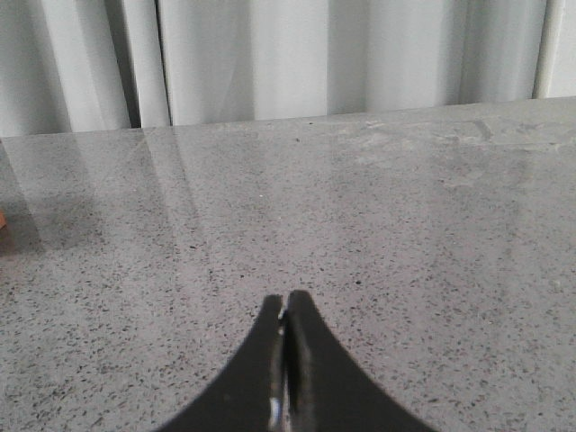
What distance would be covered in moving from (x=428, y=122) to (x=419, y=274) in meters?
0.35

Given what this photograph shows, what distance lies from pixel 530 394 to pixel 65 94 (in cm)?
66.0

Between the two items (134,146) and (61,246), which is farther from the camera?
(134,146)

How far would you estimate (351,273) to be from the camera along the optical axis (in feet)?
0.93

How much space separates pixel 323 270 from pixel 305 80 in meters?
0.41

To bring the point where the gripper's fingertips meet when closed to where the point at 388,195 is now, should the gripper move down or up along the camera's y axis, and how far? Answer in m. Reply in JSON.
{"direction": "up", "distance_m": 0.040}

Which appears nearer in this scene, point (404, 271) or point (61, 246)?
point (404, 271)

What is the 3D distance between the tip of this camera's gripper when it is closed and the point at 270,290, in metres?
0.16

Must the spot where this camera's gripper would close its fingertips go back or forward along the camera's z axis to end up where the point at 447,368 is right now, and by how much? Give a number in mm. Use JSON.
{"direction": "forward", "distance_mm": 92}

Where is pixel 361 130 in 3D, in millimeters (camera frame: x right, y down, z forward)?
(98, -95, 567)

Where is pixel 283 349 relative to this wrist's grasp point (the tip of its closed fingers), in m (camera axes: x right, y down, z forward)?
(-0.003, -0.004, -0.030)

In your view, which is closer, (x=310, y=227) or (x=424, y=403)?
(x=424, y=403)

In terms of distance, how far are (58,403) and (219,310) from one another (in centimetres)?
9.0

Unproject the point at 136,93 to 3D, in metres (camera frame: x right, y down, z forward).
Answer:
(-0.217, -0.164, 0.650)

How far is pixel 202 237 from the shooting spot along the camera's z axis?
1.117 feet

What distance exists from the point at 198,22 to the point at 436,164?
0.37 metres

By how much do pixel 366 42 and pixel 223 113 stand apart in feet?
0.74

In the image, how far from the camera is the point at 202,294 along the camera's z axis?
0.27 m

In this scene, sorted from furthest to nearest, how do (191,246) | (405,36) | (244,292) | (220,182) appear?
1. (405,36)
2. (220,182)
3. (191,246)
4. (244,292)

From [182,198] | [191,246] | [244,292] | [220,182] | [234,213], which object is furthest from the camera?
[220,182]

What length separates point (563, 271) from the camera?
270mm

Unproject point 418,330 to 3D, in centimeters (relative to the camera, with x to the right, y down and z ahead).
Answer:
(7.0, 6.5, 23.2)

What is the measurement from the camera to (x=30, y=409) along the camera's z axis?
0.20 m

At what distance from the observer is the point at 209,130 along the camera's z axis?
615 mm

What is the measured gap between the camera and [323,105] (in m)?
0.65

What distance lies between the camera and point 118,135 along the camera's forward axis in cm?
62.1

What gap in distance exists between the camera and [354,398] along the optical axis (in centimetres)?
6.8
